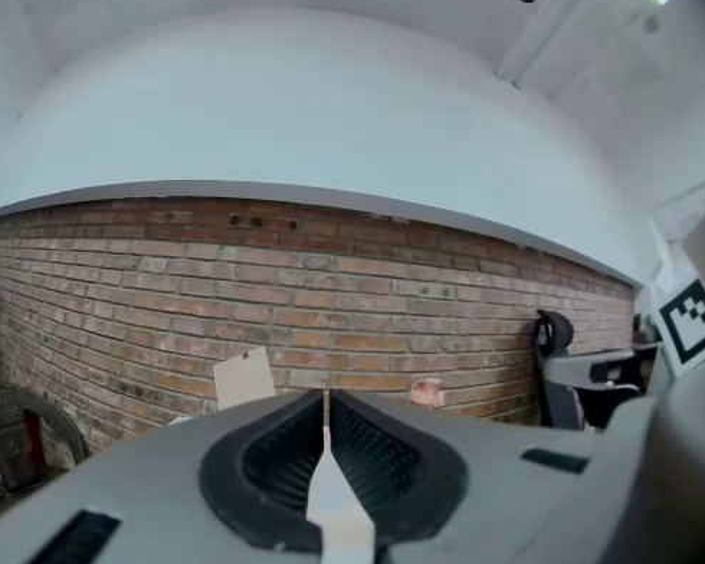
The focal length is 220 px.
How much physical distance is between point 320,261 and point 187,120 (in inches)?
26.85

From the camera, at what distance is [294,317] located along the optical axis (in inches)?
23.52

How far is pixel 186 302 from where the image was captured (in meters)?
0.527

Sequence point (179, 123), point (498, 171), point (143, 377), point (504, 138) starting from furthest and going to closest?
point (504, 138), point (498, 171), point (179, 123), point (143, 377)

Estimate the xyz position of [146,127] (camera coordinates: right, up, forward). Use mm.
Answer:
(-716, 565, 458)

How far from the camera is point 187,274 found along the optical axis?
0.545 m

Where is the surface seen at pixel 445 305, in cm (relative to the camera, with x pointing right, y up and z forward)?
(31.5, -8.0, 71.3)

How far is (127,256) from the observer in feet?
1.631

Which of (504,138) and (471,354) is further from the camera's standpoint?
(504,138)

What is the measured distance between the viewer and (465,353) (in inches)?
27.38

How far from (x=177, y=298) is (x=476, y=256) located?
104.5cm

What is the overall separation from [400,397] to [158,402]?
0.735m

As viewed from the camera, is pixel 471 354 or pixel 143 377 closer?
pixel 143 377

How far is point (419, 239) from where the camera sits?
29.25 inches

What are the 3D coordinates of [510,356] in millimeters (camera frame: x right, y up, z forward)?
(615, -283, 736)

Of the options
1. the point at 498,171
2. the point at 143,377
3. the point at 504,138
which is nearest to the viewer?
the point at 143,377

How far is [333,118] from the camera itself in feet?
1.996

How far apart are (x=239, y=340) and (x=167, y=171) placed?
0.551m

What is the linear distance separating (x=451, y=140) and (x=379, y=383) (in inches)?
34.83

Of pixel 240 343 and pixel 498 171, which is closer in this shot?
pixel 240 343

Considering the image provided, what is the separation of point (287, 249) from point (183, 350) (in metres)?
0.438

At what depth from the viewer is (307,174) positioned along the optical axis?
54.5 cm

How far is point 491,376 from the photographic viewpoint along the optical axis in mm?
701
